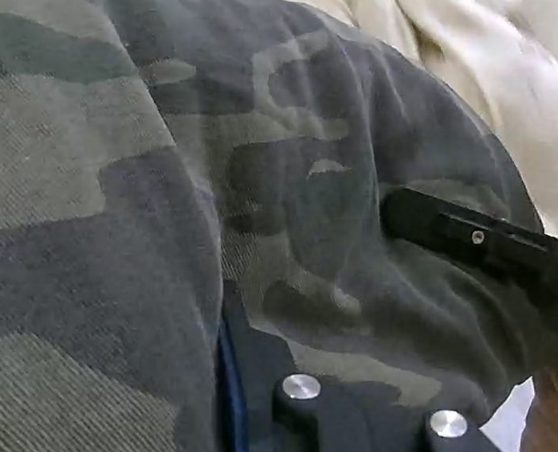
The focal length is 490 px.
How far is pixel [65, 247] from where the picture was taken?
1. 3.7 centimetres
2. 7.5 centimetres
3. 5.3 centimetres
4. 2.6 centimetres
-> 2
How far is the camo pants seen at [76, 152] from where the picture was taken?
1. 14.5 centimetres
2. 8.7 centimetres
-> 2
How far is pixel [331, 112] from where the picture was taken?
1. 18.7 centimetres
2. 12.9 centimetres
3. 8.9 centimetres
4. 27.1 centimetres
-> 1
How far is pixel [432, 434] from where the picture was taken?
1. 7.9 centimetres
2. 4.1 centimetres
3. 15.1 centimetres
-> 1
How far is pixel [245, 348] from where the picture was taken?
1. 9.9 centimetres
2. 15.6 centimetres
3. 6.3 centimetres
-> 1
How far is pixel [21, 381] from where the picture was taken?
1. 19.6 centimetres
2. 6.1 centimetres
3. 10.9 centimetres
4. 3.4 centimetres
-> 2
